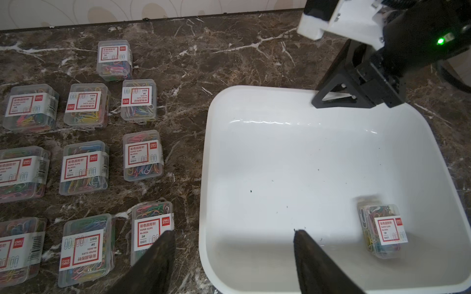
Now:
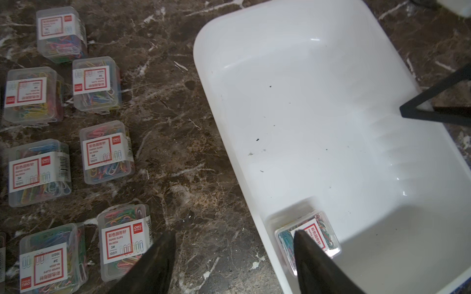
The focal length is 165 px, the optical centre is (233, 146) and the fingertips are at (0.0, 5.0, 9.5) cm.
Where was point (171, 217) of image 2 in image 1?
[192, 216]
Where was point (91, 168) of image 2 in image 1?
[129, 167]
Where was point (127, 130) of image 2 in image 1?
[160, 139]
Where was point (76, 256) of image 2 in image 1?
[109, 243]
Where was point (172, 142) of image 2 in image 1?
[196, 152]
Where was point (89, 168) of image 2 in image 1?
[128, 167]
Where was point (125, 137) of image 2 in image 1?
[159, 144]
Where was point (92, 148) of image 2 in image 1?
[133, 151]
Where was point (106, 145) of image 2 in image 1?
[145, 149]
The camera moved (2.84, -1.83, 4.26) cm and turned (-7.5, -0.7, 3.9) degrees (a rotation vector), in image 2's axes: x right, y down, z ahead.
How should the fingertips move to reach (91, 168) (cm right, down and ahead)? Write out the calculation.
In image 1: (129, 167)
Lens distortion: small
With the camera's turn undone = (129, 167) rotated by (7.5, 0.7, -3.9) degrees = (134, 152)
Shift in x = 134 − 91 = 43 px
Pixels from centre = 134 − 233 = -99 px
Depth = (focal length × move right − pixels from centre × move ahead) ÷ shift = (165 × 2.84 − (-99) × 4.26) ÷ 43 = (468.6 − (-421.74)) ÷ 43 = 890.34 ÷ 43 = 20.7 cm
Right of the camera ≈ -17.9 cm
Down from the camera ≈ 2.6 cm
From the fingertips = (right, down, depth) − fingertips = (-17.9, 2.6, 20.7) − (0.0, 5.0, 9.5) = (-17.9, -2.4, 11.2) cm
Between the fingers? no
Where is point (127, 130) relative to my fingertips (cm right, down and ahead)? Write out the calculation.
In image 1: (160, 139)
Lens distortion: small
With the camera's turn undone = (160, 139) rotated by (7.5, 0.7, -3.9) degrees = (160, 122)
Shift in x = 160 − 127 = 33 px
Pixels from centre = 160 − 233 = -73 px
Depth = (focal length × move right − pixels from centre × move ahead) ÷ shift = (165 × 2.84 − (-73) × 4.26) ÷ 33 = (468.6 − (-310.98)) ÷ 33 = 779.58 ÷ 33 = 23.6 cm
Right of the camera ≈ -15.2 cm
Down from the camera ≈ -2.1 cm
From the fingertips = (right, down, depth) − fingertips = (-15.2, -2.1, 23.6) − (0.0, 5.0, 9.5) = (-15.2, -7.1, 14.1) cm
Between the fingers? no
